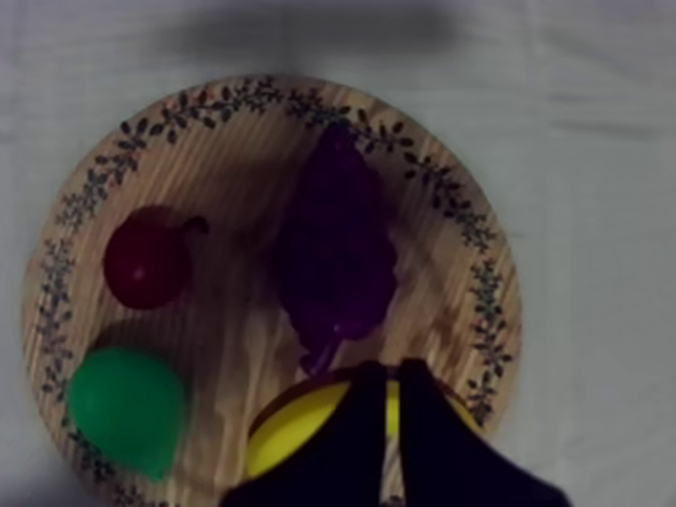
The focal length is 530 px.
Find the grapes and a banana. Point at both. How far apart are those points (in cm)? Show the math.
Grapes: pixel (337, 258), depth ~ 25.5 cm
Banana: pixel (292, 422), depth ~ 27.2 cm
Gap across the image ~ 9.4 cm
Depth gap = 27.2 - 25.5 = 1.7 cm
Straight-line distance = sqrt(gap across the image**2 + depth gap**2) = sqrt(9.4**2 + 1.7**2) = 9.6 cm
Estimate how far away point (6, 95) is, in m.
0.226
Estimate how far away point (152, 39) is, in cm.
25.2
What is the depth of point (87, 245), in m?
0.248
